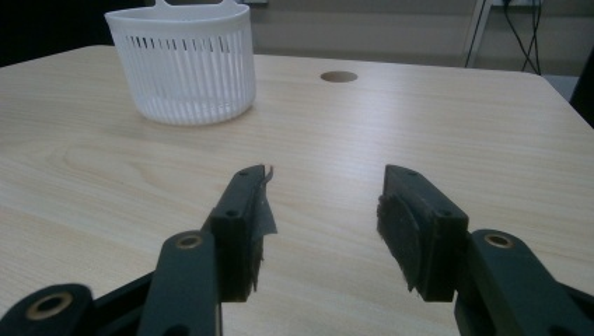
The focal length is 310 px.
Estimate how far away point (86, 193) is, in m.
0.214
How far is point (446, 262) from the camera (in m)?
0.073
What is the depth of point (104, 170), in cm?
23.8
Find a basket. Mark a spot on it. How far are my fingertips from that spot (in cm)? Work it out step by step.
Where the fingertips would meet: at (320, 185), depth ≈ 11.2 cm
Basket: at (182, 44), depth ≈ 24.6 cm
Forward = object depth − fingertip depth = 24.6 − 11.2 = 13.4 cm
Right of the fingertips ≈ -10.1 cm
Down from the fingertips ≈ -10.7 cm
Straight-line distance = √(forward² + right² + down²) = √(13.4² + (-10.1)² + (-10.7)²) = 19.9 cm
